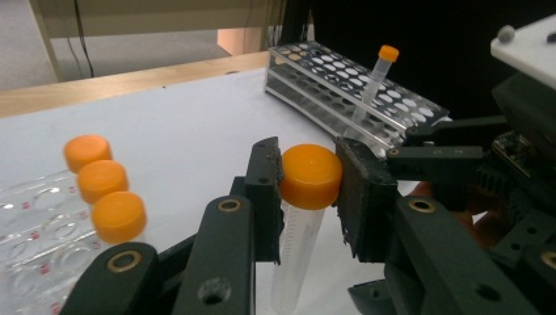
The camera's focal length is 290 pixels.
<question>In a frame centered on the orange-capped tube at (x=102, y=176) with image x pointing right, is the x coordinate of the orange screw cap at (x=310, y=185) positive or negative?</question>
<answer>Positive.</answer>
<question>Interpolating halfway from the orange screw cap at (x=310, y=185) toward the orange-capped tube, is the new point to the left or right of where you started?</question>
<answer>Left.</answer>
